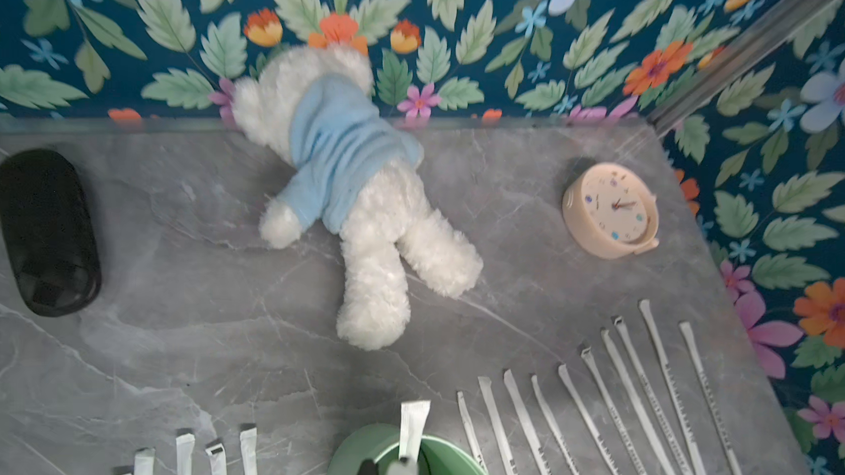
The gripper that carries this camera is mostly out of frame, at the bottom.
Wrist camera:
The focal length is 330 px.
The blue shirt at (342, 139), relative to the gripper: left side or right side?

Left.

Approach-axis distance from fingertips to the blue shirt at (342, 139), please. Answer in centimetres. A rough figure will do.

Approximately 28 cm.

